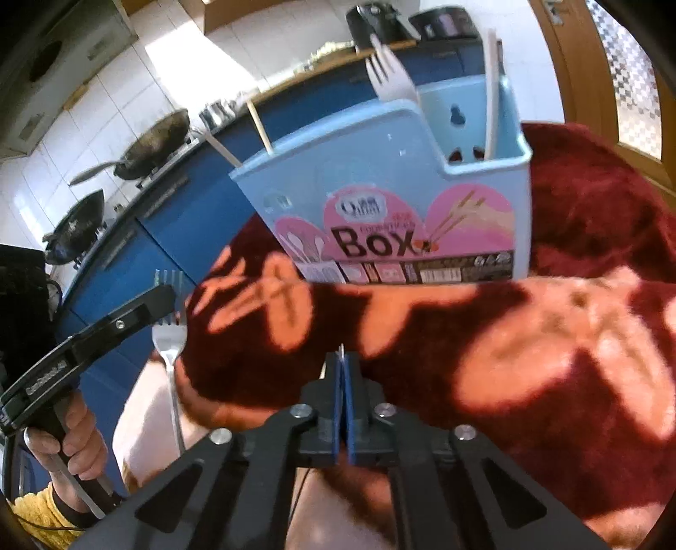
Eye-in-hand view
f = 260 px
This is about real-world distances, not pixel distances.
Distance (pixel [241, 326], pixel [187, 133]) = 82.2 cm
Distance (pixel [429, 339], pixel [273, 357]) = 10.6 cm
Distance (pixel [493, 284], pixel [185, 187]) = 65.6 cm
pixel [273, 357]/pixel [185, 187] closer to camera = pixel [273, 357]
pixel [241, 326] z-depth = 22.1 cm
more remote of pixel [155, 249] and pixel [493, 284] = pixel [155, 249]
